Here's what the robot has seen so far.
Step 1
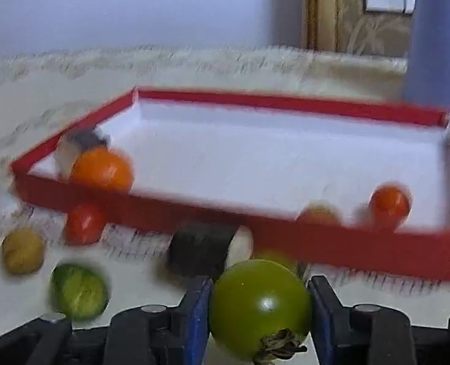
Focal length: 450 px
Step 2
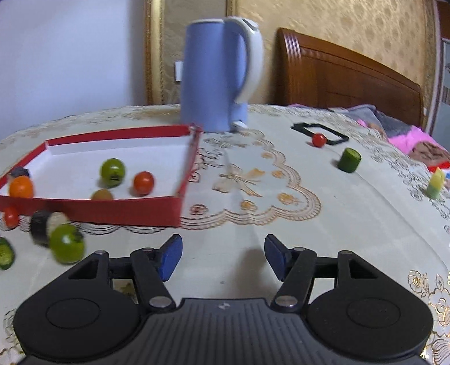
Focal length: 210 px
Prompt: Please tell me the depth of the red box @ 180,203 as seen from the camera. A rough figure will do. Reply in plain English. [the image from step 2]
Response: Around 19 centimeters.

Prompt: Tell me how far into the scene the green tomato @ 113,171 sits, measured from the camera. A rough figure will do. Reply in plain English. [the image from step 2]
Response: The green tomato @ 113,171 sits about 23 centimeters away.

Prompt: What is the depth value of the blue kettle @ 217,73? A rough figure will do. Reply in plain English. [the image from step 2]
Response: Looks like 36 centimeters.

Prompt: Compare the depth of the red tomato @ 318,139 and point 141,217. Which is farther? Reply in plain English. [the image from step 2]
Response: Looks like the red tomato @ 318,139.

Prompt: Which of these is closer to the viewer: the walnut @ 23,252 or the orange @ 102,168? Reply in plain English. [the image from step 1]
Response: The walnut, by the look of it.

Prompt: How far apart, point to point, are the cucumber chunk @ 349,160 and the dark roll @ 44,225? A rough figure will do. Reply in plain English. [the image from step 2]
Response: They're about 39 centimeters apart.

